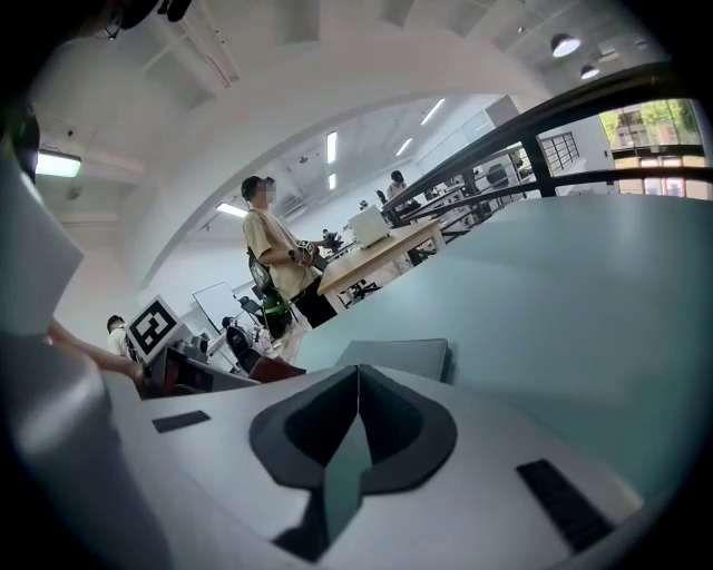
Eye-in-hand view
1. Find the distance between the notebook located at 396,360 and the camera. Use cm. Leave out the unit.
18
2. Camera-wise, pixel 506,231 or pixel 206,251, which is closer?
pixel 506,231
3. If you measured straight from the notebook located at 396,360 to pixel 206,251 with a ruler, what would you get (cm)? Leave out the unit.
537
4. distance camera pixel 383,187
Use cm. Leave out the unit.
526
